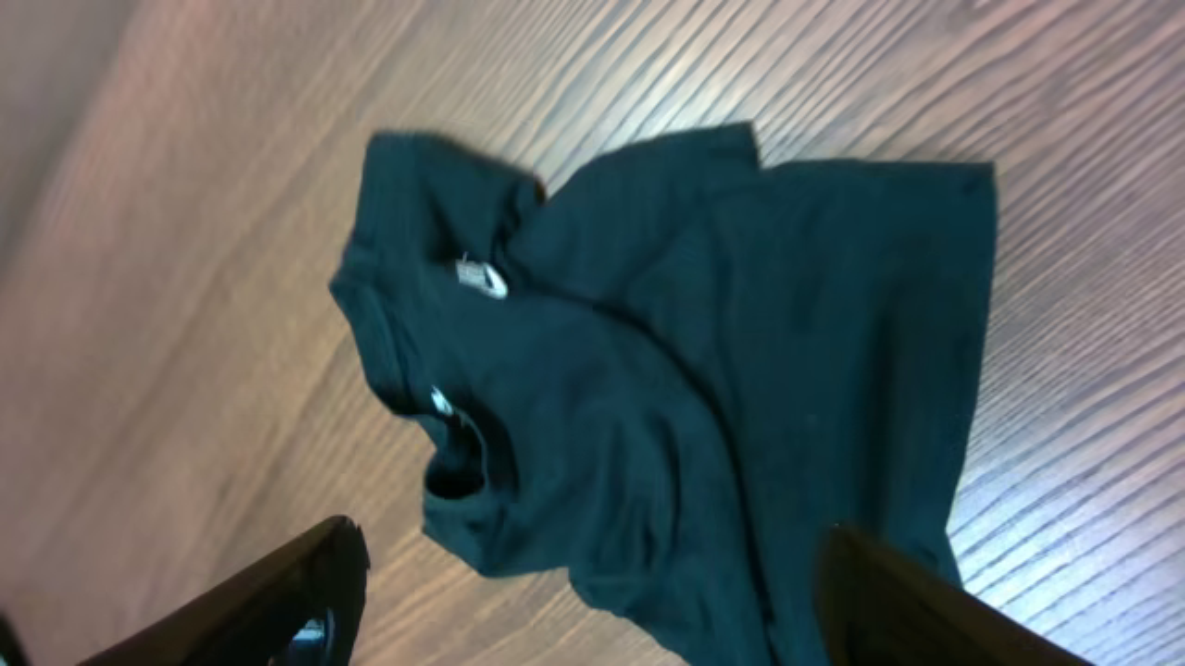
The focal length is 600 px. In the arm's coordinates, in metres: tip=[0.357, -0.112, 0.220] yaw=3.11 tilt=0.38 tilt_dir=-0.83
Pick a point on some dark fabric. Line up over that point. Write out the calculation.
Dark fabric: pixel (710, 382)
Where the gripper would land: (708, 332)
Gap right in the picture: about 0.002 m
Gap up in the picture: about -0.026 m
Picture right, in the arm's axes = (cos(yaw), sin(yaw)) = (cos(3.11), sin(3.11)) = (-1.000, 0.032)
Picture up, in the arm's axes = (-sin(yaw), cos(yaw)) = (-0.032, -1.000)
Move = gap right * picture right + gap up * picture up = 0.002 * (-1.000, 0.032) + (-0.026) * (-0.032, -1.000) = (-0.001, 0.026) m
Goal = tip + move = (0.357, -0.112) + (-0.001, 0.026) = (0.356, -0.086) m
Distance to move = sqrt((-0.001)^2 + 0.026^2) = 0.026 m
Lined up before the move (within 0.02 m)? 0.026 >= 0.02, so no
